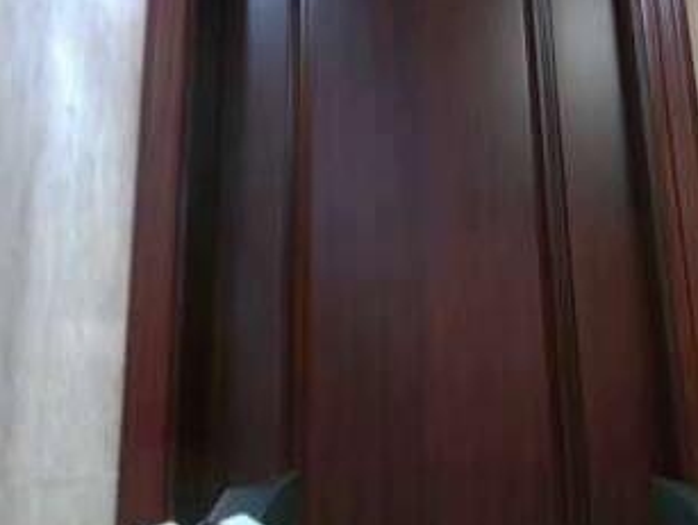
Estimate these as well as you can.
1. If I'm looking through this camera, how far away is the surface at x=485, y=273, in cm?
Depth: 105.8 centimeters.
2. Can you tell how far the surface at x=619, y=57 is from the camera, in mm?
It's about 1076 millimeters away.
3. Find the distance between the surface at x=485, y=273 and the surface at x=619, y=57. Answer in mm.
323 millimeters or so.
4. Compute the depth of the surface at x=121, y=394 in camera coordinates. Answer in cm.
Close to 104.2 centimeters.
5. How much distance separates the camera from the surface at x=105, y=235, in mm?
I'd estimate 1096 millimeters.
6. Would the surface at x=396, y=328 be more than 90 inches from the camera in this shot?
no
